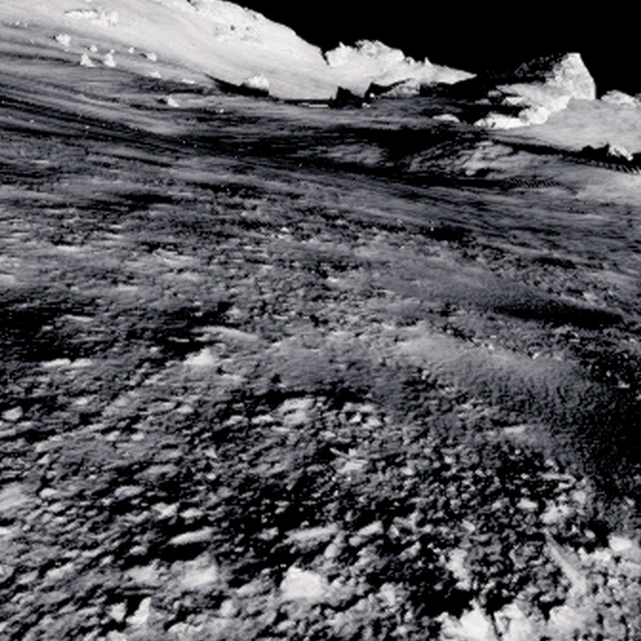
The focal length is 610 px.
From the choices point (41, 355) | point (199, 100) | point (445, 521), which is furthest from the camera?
point (199, 100)

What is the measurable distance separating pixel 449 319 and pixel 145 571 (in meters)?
2.07

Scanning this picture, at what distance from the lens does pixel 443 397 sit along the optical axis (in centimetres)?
203

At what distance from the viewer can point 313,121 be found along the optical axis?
40990mm

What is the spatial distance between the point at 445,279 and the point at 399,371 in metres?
1.76

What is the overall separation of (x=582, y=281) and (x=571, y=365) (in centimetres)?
275

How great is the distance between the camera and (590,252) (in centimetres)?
776

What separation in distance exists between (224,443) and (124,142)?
20.9 feet

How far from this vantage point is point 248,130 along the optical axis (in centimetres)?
3269

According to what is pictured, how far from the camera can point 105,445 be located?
1.37m

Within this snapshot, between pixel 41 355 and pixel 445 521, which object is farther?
pixel 41 355

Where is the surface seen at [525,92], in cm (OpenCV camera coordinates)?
(2271, -2528, 6371)

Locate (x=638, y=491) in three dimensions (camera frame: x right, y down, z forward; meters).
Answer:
(0.88, 0.46, 1.74)

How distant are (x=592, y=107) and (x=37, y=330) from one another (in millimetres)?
76688

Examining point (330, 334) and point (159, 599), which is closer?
point (159, 599)

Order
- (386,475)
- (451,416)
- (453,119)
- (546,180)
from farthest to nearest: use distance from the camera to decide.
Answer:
(453,119), (546,180), (451,416), (386,475)

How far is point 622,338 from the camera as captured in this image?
3.34 metres

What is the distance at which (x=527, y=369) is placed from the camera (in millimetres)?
2493

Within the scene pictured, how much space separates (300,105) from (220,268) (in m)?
52.5

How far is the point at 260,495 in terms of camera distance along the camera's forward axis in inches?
52.7

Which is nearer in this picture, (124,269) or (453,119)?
(124,269)

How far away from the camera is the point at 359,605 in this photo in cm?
112

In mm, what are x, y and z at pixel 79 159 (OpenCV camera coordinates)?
(-1956, -1330, 4889)
